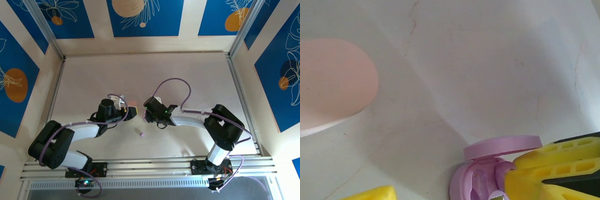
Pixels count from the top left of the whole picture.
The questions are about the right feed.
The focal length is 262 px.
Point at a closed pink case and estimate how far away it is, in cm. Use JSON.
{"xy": [310, 84], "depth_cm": 11.3}
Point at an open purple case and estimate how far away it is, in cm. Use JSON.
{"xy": [484, 190], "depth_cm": 17.4}
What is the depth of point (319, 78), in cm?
11.6
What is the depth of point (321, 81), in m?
0.116
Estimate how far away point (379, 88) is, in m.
0.164
